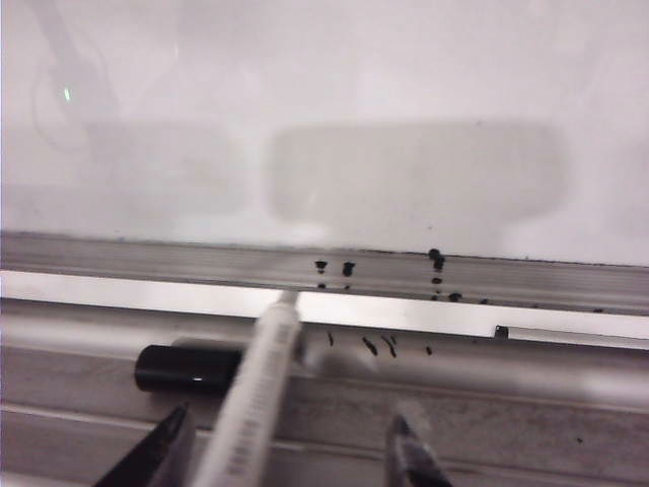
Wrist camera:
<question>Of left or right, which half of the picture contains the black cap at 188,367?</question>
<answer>left</answer>
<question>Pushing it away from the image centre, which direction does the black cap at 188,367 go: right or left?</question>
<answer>left</answer>
